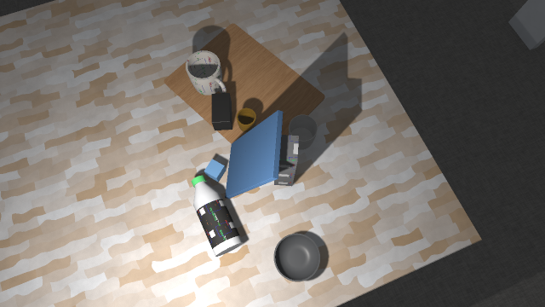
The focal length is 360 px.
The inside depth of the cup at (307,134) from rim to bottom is 61 millimeters.
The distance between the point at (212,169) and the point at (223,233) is 150 millimeters.
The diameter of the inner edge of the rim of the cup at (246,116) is 39 millimeters.
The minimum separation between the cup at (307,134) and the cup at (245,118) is 79 millimeters.
